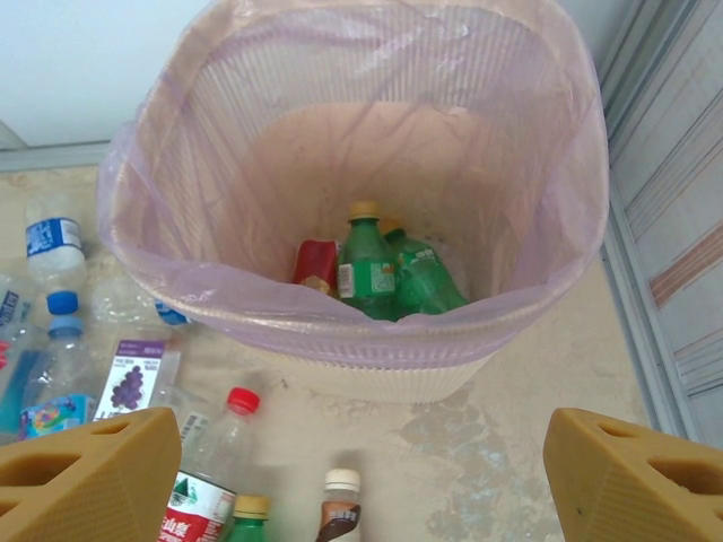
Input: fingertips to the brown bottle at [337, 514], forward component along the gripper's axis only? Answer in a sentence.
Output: The gripper's remaining advance to be level with the brown bottle at [337, 514] is 17.8 cm.
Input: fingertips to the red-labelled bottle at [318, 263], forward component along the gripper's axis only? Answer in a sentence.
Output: The gripper's remaining advance to be level with the red-labelled bottle at [318, 263] is 34.6 cm.
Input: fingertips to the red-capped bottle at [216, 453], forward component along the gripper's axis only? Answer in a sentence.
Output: The gripper's remaining advance to be level with the red-capped bottle at [216, 453] is 22.7 cm.
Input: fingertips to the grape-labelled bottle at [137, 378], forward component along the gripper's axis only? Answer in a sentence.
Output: The gripper's remaining advance to be level with the grape-labelled bottle at [137, 378] is 28.2 cm.
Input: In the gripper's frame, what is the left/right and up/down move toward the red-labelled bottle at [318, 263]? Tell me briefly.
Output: Shift 4.7 cm to the left and 13.1 cm down.
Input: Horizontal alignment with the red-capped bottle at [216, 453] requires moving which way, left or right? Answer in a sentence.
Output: Aligning the TCP with the red-capped bottle at [216, 453] requires a shift to the left.
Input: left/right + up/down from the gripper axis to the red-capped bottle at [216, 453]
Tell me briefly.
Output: Move 13.9 cm to the left and 27.5 cm down.
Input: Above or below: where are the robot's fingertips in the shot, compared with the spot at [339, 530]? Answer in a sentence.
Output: The robot's fingertips appear above the spot at [339, 530] in the shot.
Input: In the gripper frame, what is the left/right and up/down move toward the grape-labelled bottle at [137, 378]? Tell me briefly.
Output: Go 23.1 cm to the left and 23.2 cm down.
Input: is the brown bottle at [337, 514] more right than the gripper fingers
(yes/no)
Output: no
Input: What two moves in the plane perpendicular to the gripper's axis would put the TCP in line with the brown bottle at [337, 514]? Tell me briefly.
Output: Move 2.2 cm to the left and 29.2 cm down.
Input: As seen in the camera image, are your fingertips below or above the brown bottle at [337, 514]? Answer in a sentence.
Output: In the camera image, the fingertips are above the brown bottle at [337, 514].
